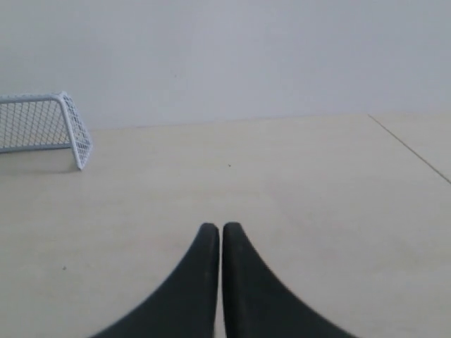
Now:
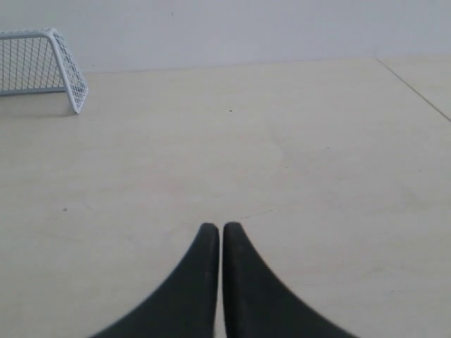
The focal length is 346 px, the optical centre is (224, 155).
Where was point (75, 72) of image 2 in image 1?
[81, 130]
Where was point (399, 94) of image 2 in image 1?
[391, 150]
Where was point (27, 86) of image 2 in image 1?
[33, 143]
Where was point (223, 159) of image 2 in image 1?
[221, 215]
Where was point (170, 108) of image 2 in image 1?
[170, 164]
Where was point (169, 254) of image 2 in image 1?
hidden
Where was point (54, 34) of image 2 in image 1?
[64, 96]
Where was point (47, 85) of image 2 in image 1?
[53, 142]
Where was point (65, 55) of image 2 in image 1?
[73, 116]
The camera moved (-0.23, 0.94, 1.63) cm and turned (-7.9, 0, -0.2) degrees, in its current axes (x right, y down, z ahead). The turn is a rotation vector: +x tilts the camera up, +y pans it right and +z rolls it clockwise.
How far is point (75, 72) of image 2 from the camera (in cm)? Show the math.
Same point in image 1: (81, 130)
Lens distortion: small
Corrected for the turn = (81, 130) rotated by (7.9, 0, 0.2) degrees = (78, 81)
Shift in y = 81 - 72 = 9 px, too small to triangulate
Depth ~ 54.6 cm
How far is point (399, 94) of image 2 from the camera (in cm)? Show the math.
Same point in image 1: (391, 150)
Lens distortion: small
Corrected for the turn = (391, 150) rotated by (7.9, 0, 0.2) degrees = (393, 102)
Shift in y = 102 - 94 = 8 px, too small to triangulate
Depth ~ 56.4 cm
